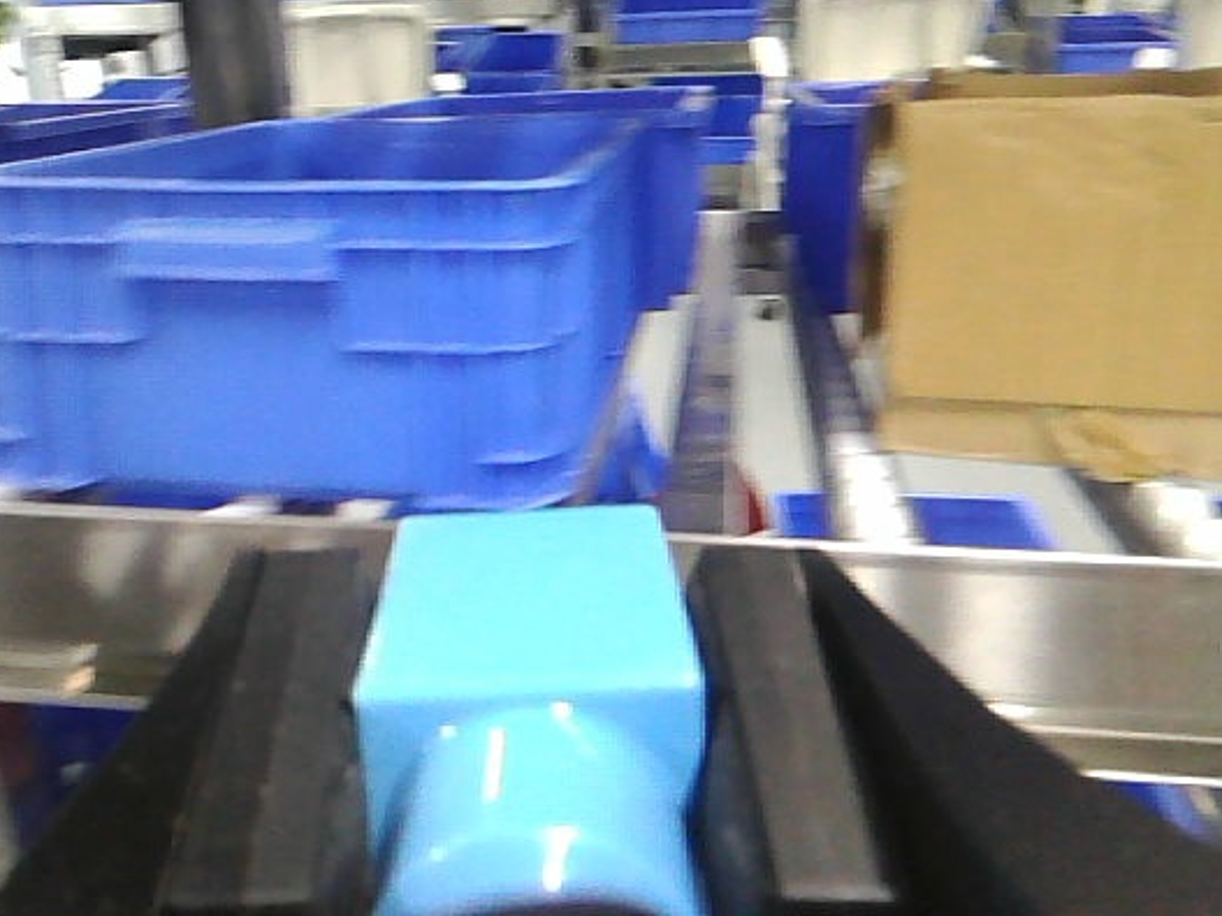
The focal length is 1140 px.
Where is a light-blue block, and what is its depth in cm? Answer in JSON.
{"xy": [532, 682], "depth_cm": 9.2}
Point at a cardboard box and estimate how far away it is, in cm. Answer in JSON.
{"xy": [1072, 291], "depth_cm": 56.5}
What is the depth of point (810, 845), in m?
0.076
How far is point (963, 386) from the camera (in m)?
0.597
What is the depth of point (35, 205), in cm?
54.4
